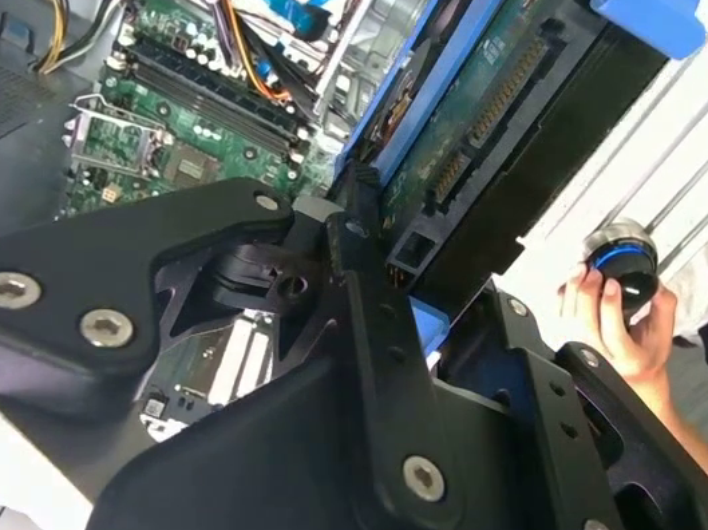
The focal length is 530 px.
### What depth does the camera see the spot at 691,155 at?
439 mm

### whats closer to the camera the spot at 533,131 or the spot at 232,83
the spot at 533,131

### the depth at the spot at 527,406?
88 mm

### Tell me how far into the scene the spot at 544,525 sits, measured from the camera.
70 mm

